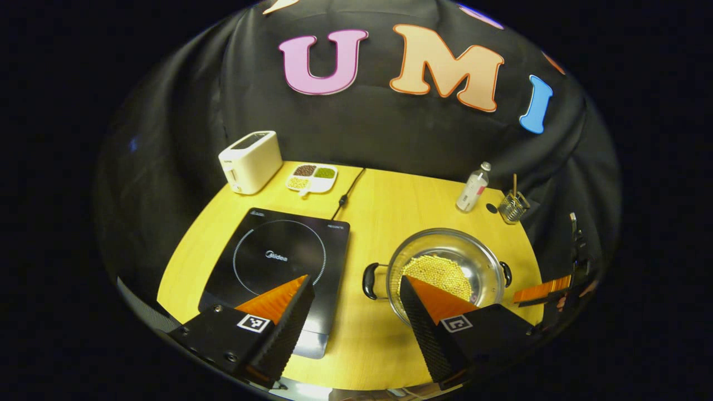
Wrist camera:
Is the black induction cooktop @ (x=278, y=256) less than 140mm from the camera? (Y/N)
N.
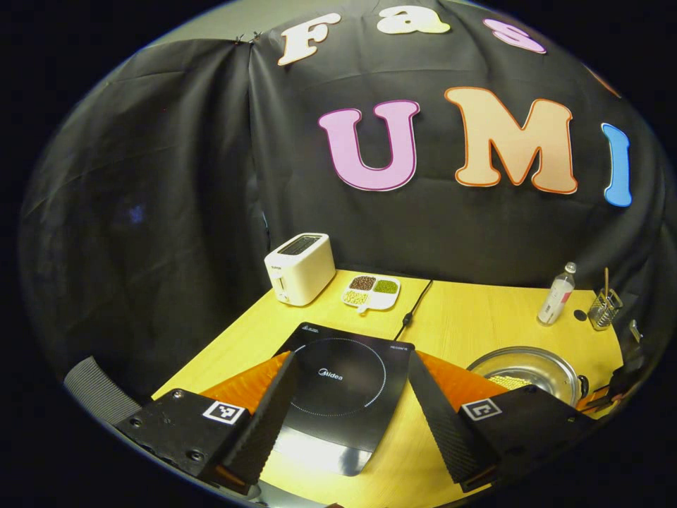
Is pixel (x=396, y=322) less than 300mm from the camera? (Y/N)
N.
